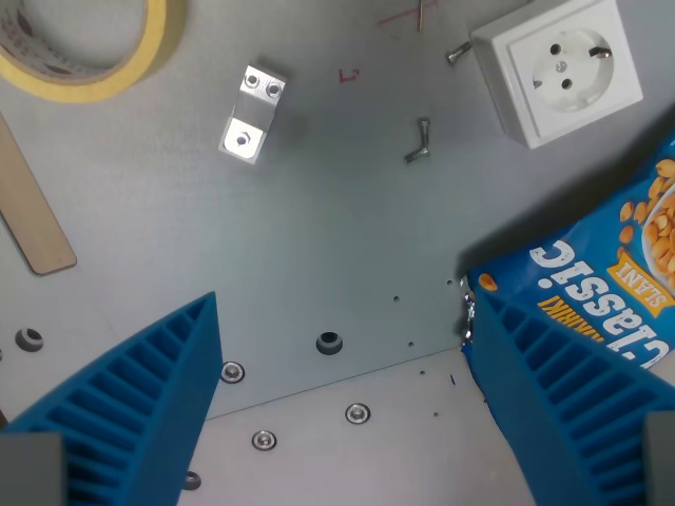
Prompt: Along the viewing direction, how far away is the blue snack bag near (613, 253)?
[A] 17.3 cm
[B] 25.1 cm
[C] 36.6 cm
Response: [C]

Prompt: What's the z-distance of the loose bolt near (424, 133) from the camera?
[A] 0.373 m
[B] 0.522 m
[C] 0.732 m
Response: [A]

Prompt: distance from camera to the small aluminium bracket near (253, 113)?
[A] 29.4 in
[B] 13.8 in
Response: [B]

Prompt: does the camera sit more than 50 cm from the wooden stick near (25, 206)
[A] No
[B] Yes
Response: [A]

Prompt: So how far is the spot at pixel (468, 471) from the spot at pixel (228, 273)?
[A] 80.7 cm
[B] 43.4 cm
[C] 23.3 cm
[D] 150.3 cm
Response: [C]

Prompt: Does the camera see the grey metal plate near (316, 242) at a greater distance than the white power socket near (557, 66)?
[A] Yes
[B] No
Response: [A]

